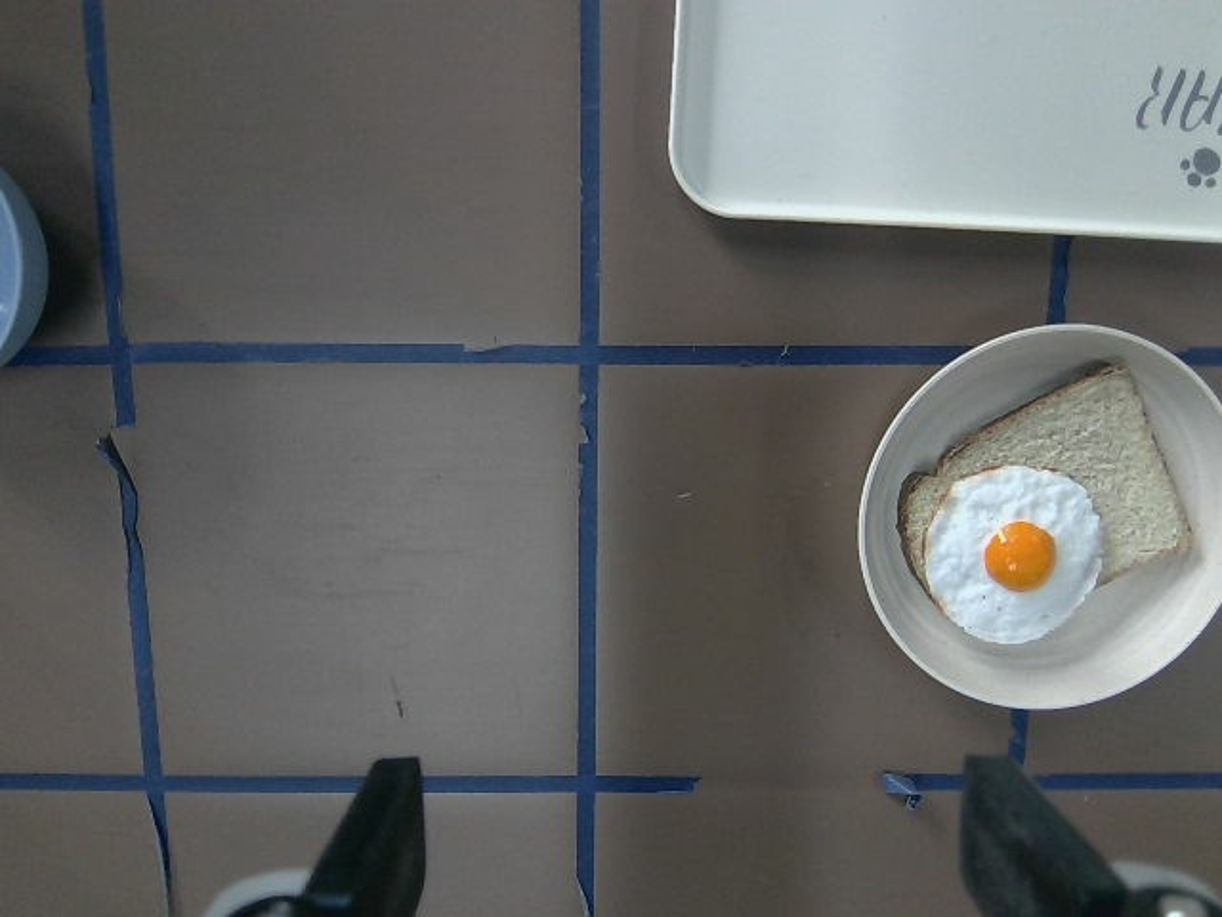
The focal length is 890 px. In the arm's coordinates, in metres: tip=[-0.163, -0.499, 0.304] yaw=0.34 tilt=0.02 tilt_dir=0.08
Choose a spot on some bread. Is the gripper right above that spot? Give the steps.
Bread: pixel (1083, 430)
Going straight down, the gripper lands at: (633, 501)
Gap right in the picture: about 0.228 m
Gap up in the picture: about 0.035 m
Picture right, in the arm's axes = (cos(yaw), sin(yaw)) = (cos(0.34), sin(0.34)) = (0.943, 0.333)
Picture up, in the arm's axes = (-sin(yaw), cos(yaw)) = (-0.333, 0.943)
Move = gap right * picture right + gap up * picture up = 0.228 * (0.943, 0.333) + 0.035 * (-0.333, 0.943) = (0.203, 0.109) m
New position = tip + move = (-0.163, -0.499) + (0.203, 0.109) = (0.040, -0.390) m
Length of the move = sqrt(0.203^2 + 0.109^2) = 0.230 m
Lined up (within 0.02 m)? 0.230 >= 0.02, so no
